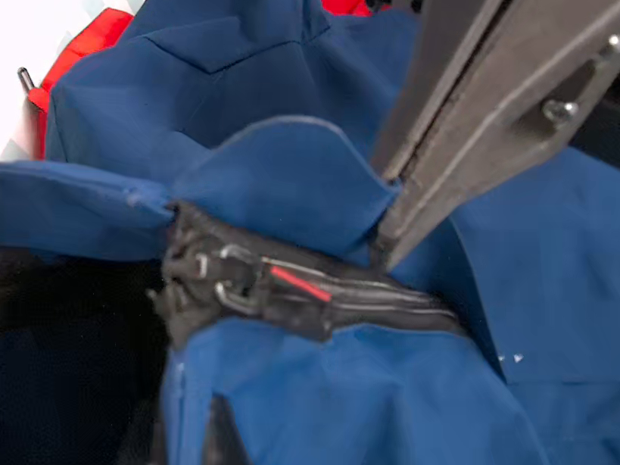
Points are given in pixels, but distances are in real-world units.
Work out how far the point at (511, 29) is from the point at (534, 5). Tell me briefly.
The distance is about 0.2 in.
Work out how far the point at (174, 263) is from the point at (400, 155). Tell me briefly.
The distance is about 2.0 in.
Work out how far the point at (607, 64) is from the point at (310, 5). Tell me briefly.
The distance is about 9.7 in.
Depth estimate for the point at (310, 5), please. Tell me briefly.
Somewhere near 12.8 in.
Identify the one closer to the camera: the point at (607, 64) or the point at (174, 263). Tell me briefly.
The closer one is the point at (174, 263).
